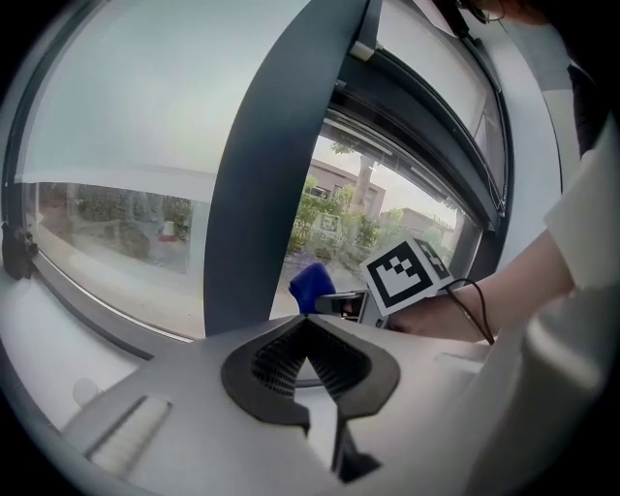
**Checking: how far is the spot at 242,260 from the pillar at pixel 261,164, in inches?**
About 3.5 inches.

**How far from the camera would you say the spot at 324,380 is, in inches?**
The camera is 3.3 inches from the spot at 324,380.

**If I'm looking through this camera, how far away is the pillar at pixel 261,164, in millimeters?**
The camera is 112 millimeters from the pillar at pixel 261,164.

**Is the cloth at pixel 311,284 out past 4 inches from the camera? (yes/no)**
Yes.

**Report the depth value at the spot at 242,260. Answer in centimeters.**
Close to 13.6 centimeters.

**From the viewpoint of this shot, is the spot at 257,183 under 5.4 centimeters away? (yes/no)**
No.

